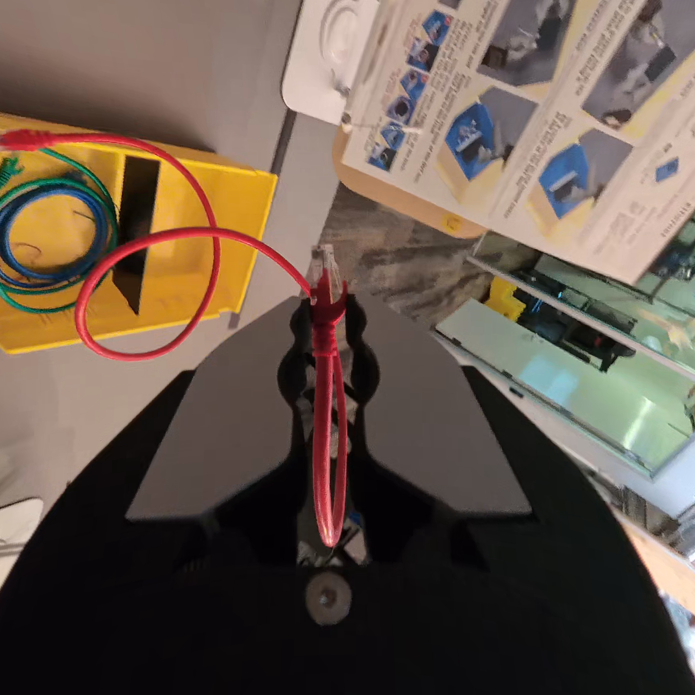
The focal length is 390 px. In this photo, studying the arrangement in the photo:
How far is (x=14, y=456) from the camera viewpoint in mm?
593

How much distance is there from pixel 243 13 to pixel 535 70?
1.109 feet

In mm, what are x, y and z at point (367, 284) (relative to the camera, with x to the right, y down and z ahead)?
(134, -447, 2694)

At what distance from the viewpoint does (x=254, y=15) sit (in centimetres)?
44.4

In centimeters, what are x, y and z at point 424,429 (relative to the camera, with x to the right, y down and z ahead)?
(1.5, 1.6, 8.1)

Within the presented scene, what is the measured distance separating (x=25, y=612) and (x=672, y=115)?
0.608m

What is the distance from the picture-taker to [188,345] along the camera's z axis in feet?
2.306

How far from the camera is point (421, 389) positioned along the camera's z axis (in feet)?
0.298

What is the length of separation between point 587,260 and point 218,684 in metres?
0.589

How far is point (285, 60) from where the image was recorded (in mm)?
508

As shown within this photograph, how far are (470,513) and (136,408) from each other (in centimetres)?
76.0

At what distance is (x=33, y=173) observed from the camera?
0.378m

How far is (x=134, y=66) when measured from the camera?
38.7 centimetres

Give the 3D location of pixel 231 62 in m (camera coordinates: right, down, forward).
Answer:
(-0.143, -0.353, 0.457)

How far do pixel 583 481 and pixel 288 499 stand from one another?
5.3 cm

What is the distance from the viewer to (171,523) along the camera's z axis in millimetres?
64

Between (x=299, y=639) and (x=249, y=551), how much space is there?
15 millimetres

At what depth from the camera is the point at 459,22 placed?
16.08 inches
